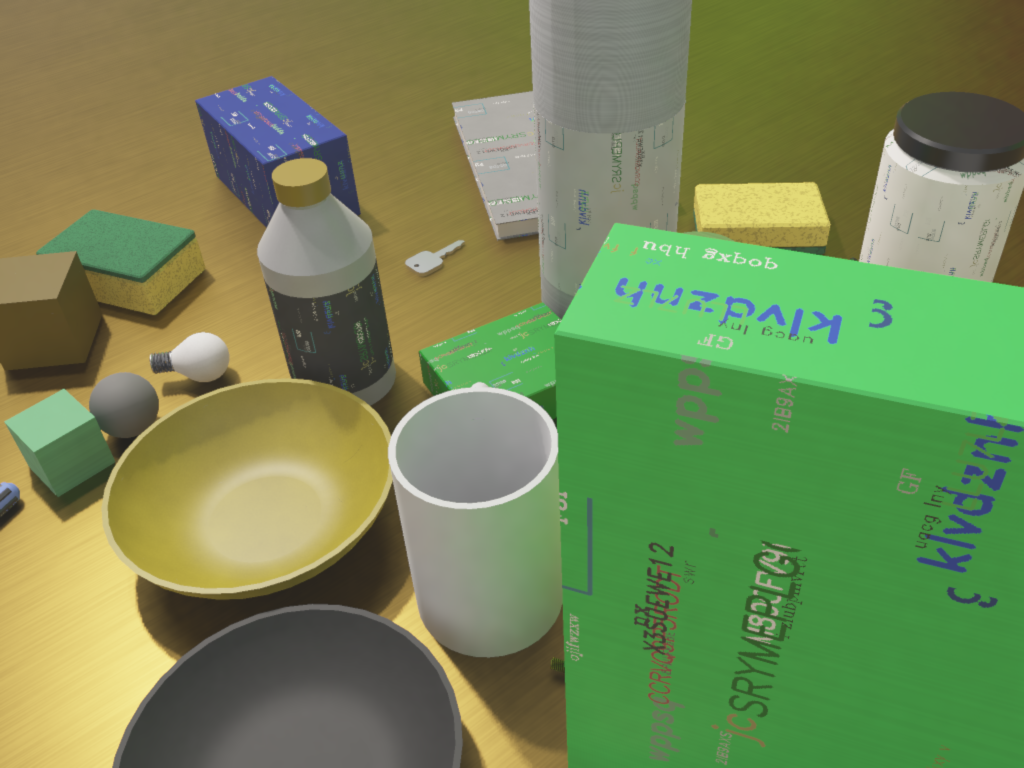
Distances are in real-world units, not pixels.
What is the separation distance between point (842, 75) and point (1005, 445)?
2.599 ft

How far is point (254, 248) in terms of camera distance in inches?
29.98

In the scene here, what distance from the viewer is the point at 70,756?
1.490ft

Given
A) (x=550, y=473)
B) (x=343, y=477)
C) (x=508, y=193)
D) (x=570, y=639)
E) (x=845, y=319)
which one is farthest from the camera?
(x=508, y=193)

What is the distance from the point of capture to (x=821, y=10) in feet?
3.423

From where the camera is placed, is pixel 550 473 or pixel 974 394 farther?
pixel 550 473

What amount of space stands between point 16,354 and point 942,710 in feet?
1.956

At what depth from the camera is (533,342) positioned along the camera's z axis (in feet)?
2.017

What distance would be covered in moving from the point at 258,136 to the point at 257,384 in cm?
25.3

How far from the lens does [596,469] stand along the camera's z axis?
27.8 centimetres

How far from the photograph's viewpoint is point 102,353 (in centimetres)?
67.5

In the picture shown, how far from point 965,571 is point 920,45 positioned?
2.811 ft

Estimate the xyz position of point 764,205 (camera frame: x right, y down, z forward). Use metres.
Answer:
(0.183, -0.129, 0.720)

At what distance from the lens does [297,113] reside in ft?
2.535

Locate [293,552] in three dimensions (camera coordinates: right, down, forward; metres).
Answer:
(-0.117, 0.090, 0.531)

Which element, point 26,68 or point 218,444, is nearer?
point 218,444

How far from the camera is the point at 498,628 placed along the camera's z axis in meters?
0.466
